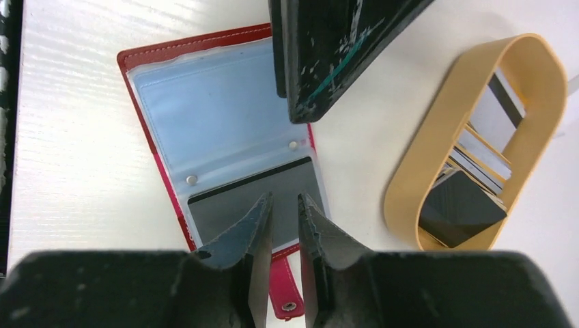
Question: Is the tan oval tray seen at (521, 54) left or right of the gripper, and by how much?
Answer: 0.193 meters right

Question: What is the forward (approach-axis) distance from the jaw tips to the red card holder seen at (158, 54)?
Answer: About 0.069 meters

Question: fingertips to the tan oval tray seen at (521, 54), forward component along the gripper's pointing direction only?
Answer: About 0.140 meters

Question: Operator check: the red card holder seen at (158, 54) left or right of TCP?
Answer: Left

